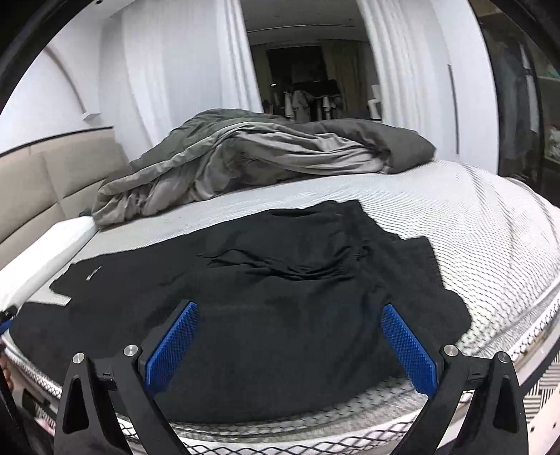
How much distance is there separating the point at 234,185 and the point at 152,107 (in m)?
2.132

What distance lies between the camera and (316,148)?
2.727 feet

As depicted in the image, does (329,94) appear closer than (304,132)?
No

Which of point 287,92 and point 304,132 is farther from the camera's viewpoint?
point 287,92

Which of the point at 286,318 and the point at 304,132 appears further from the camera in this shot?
the point at 304,132

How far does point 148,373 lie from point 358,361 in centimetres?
14.2

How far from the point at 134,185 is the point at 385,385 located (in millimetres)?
1039

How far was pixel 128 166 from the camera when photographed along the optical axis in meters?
0.765

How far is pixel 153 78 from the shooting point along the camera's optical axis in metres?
1.863

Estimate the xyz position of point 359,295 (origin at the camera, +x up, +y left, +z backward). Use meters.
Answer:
(-0.067, -0.079, -0.203)

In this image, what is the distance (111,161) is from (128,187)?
1.799 metres

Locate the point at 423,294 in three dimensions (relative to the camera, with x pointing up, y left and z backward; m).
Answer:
(-0.062, -0.134, -0.167)

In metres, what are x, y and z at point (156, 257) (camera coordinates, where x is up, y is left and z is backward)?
(-0.067, 0.298, -0.468)

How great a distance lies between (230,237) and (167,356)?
35.9 cm

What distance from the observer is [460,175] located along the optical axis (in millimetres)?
567

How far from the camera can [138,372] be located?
0.171 ft

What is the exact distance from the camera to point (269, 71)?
11.361ft

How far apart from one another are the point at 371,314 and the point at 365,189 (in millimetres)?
511

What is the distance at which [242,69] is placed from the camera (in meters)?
1.644

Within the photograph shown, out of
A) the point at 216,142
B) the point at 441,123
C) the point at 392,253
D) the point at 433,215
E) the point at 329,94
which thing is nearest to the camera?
the point at 392,253

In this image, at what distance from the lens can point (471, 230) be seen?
30.7 centimetres

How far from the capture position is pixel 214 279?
25.8cm

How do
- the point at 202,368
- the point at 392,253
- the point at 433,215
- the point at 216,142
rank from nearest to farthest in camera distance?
1. the point at 202,368
2. the point at 392,253
3. the point at 433,215
4. the point at 216,142
